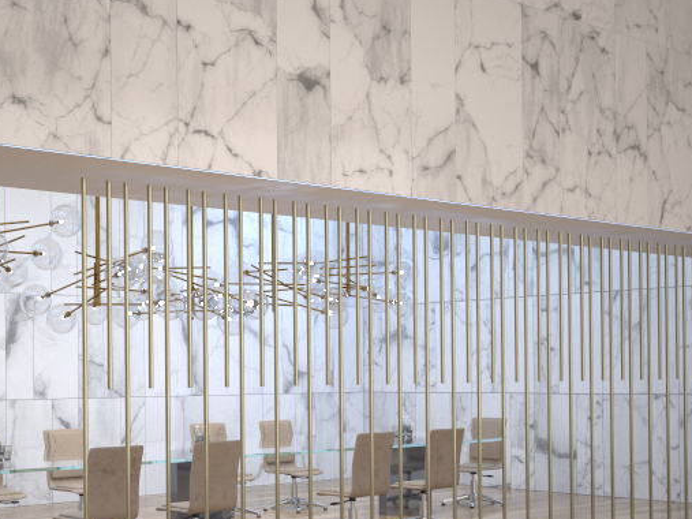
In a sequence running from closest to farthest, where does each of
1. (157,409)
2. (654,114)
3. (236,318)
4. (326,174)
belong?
(326,174)
(654,114)
(236,318)
(157,409)

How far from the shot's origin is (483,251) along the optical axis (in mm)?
16572

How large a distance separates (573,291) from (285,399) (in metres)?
4.16

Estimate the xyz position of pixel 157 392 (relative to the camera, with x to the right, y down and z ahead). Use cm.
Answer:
(-240, 169, 1524)

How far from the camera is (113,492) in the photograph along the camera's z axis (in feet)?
29.3

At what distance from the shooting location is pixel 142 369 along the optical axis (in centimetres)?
1510

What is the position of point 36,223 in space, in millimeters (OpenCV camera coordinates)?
(-3671, -441, 14166)

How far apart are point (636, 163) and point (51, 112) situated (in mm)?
4559

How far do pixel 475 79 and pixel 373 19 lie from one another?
88cm

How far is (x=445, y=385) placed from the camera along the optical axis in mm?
16871

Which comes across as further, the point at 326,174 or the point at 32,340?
the point at 32,340

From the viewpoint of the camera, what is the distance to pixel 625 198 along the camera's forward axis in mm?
8308

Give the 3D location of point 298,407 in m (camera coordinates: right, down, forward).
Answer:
(-0.67, 2.08, 16.97)

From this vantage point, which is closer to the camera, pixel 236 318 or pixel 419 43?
pixel 419 43

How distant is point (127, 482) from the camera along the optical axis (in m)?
5.61

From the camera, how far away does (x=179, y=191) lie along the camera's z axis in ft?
21.0

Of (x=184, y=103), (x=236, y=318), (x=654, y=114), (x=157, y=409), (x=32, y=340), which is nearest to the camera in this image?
(x=184, y=103)

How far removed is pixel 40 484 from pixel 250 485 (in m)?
3.31

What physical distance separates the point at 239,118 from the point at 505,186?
2.08 m

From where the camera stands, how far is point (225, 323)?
612cm

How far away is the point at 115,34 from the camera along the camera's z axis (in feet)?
17.8

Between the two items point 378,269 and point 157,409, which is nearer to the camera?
point 157,409

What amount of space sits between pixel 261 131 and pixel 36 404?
887 cm
